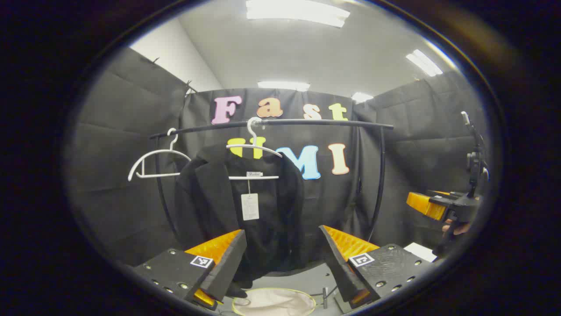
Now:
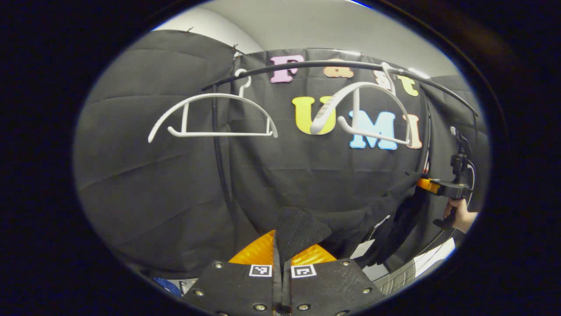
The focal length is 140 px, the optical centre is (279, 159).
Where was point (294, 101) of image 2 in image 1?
[229, 141]
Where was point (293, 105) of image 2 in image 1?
[228, 145]
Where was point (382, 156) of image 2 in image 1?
[308, 185]
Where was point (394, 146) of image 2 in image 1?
[318, 175]
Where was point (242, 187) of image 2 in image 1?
[188, 215]
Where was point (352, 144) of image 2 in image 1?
hidden
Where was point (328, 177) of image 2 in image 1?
hidden
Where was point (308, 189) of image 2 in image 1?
hidden
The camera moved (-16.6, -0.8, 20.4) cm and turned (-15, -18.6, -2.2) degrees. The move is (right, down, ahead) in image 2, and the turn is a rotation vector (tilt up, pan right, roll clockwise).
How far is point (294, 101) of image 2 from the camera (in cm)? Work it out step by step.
In image 1: (229, 141)
Lens distortion: too large to triangulate
Depth ≈ 94.5 cm
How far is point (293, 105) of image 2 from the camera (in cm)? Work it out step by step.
In image 1: (228, 145)
Lens distortion: too large to triangulate
Depth ≈ 94.4 cm
